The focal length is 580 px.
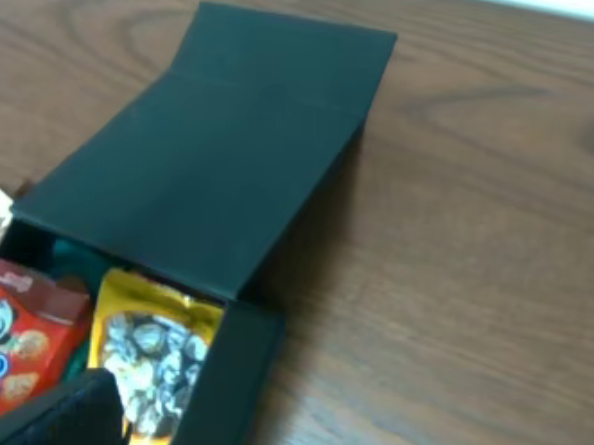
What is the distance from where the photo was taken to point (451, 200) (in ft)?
1.349

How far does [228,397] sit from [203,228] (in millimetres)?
112

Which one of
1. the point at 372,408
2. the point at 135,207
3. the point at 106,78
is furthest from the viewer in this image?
the point at 106,78

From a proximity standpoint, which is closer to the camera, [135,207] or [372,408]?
[372,408]

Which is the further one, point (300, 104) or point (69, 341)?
point (300, 104)

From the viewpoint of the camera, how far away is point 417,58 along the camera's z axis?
0.455m

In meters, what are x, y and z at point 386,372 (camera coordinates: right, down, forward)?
(0.062, 0.102, 0.397)

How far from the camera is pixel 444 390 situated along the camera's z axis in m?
0.378

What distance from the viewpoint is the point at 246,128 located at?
0.471m

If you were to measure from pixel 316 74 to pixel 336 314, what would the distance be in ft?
0.657

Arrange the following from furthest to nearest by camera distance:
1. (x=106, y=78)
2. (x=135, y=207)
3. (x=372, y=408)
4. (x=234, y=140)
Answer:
(x=106, y=78)
(x=234, y=140)
(x=135, y=207)
(x=372, y=408)

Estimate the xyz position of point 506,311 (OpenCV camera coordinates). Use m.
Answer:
(0.141, 0.060, 0.375)

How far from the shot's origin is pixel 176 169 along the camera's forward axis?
1.486 ft

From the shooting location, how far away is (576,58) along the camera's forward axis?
403 millimetres

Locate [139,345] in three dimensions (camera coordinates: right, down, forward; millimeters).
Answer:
(-100, 80, 405)

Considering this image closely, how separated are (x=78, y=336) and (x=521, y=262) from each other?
0.996 ft

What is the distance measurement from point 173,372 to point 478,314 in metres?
0.201

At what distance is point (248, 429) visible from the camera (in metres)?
0.425

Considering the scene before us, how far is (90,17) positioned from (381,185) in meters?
0.365

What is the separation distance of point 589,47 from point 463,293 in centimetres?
20.8

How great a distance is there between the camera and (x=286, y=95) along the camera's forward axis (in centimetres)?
48.8

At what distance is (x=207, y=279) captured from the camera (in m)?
0.376
